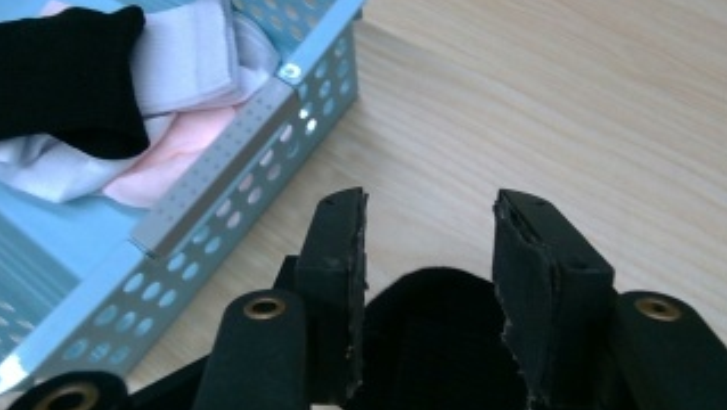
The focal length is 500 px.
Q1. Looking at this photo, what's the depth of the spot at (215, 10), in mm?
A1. 274 mm

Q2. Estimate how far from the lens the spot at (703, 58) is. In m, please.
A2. 0.275 m

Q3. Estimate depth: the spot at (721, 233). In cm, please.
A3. 23.5 cm

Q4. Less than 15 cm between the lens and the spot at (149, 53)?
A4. no

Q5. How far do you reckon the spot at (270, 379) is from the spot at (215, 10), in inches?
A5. 10.3 in

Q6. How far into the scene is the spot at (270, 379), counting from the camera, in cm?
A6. 5.8 cm

